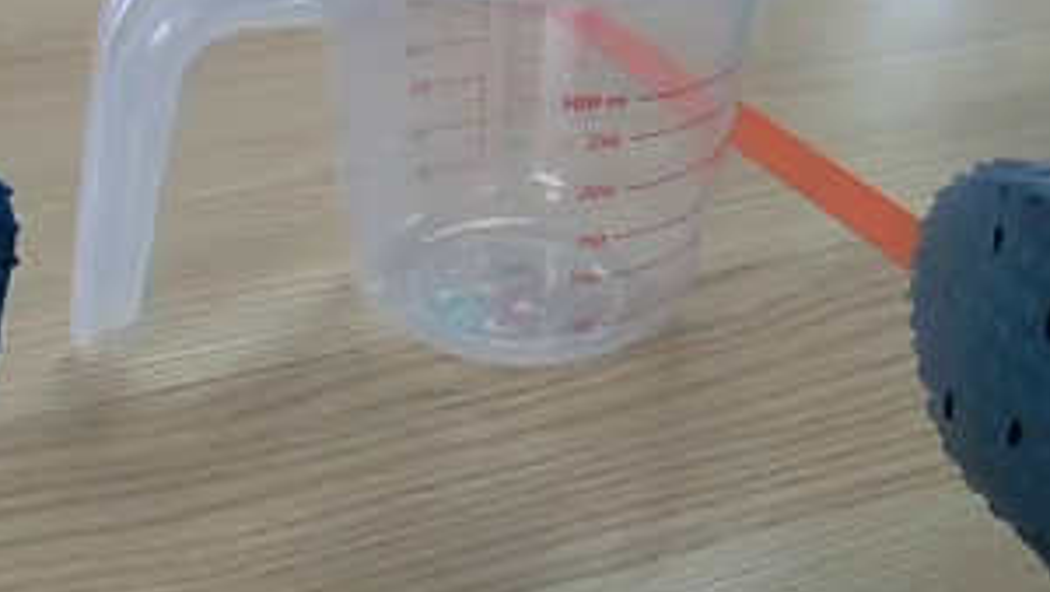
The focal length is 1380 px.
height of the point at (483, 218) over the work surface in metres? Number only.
0.037
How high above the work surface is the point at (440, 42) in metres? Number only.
0.075
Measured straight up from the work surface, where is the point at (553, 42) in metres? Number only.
0.078
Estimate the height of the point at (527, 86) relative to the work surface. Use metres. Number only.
0.069
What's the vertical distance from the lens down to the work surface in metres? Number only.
0.169
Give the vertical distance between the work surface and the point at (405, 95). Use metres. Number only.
0.062
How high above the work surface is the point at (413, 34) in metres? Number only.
0.076
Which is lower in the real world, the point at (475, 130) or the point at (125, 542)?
point at (125, 542)
